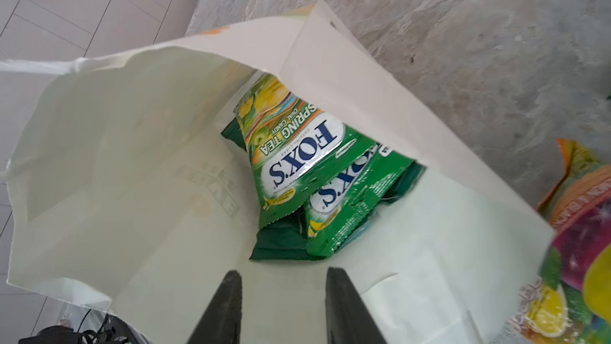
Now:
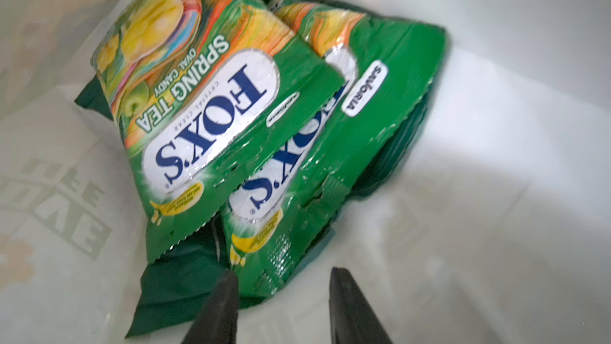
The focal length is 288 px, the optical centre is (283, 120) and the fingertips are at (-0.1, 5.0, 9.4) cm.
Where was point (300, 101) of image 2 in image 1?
[356, 144]
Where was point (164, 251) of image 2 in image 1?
[268, 224]
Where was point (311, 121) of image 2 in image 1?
[362, 157]
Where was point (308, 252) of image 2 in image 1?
[353, 232]
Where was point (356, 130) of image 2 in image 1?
[385, 165]
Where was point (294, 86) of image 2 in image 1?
[353, 135]
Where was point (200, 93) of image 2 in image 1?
[297, 135]
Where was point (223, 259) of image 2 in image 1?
[304, 233]
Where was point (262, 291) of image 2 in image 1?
[324, 252]
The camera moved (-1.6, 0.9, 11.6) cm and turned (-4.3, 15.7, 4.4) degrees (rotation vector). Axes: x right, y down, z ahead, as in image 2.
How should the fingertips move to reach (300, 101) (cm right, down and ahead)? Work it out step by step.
Same point in image 1: (356, 144)
Lens distortion: small
Without the rotation = (356, 144) rotated by (4.3, -15.7, -4.4) degrees = (276, 119)
Shift in x = 276 - 300 = -24 px
Pixels from centre = 276 - 283 = -7 px
Depth = (focal length × move right - pixels from centre × move ahead) / shift = (288 × (-1.6) - (-7) × 11.6) / (-24) = (-460.8 - (-81.2)) / (-24) = -379.6 / (-24) = 15.8 cm
Right of the camera = (x - centre x) × depth / focal length = (300 - 283) × 15.8 / 288 = 0.9 cm
Down from the camera = (y - centre y) × depth / focal length = (101 - 120) × 15.8 / 288 = -1.0 cm
From the fingertips = (right, down, depth) - fingertips = (0.9, -1.0, 15.8) - (-0.1, 5.0, 9.4) = (1.0, -6.0, 6.4) cm
Between the fingers? no
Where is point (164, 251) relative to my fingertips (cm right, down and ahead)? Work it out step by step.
Same point in image 1: (268, 224)
Lens distortion: small, but non-square pixels can throw off triangulation
Depth by eye ≈ 15.9 cm
Right of the camera ≈ -6.5 cm
Down from the camera ≈ 6.7 cm
From the fingertips = (right, down, depth) - fingertips = (-6.5, 6.7, 15.9) - (-0.1, 5.0, 9.4) = (-6.4, 1.7, 6.5) cm
Between the fingers? no
